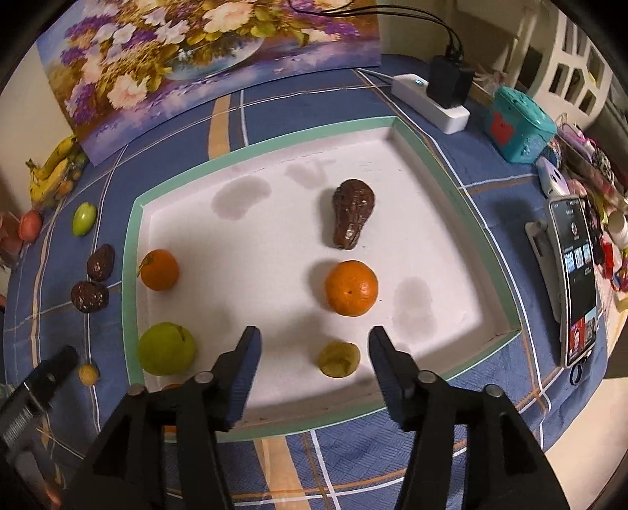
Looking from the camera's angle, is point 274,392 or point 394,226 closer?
point 274,392

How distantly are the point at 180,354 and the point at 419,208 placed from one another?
8.72 inches

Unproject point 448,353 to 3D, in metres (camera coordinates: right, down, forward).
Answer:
(0.099, 0.062, 0.149)

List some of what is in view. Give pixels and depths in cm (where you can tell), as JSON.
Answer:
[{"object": "small yellow-green fruit", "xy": [338, 359], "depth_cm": 13.7}, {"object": "green apple", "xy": [166, 348], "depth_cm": 13.5}, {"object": "stand", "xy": [545, 266]}, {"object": "dark avocado", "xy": [350, 218], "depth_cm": 16.6}, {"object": "flower painting", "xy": [204, 55]}, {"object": "power strip", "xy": [430, 103], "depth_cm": 22.2}]

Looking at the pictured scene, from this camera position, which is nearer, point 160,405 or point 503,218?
point 160,405

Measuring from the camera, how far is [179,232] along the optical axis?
0.206 metres

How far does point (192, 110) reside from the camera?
0.982 feet

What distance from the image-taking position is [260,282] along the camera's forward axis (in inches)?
7.14

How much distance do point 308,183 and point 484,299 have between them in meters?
0.184

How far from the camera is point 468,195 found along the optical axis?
7.64 inches

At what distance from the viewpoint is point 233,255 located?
0.192 m

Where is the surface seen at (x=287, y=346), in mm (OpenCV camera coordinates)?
(-18, 55, 163)

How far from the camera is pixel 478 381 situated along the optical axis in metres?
0.138

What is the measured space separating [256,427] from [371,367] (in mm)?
93

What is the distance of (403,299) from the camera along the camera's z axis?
0.166m

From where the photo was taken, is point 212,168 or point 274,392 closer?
point 274,392

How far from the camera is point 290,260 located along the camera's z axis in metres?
0.185

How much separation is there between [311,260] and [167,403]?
141 millimetres
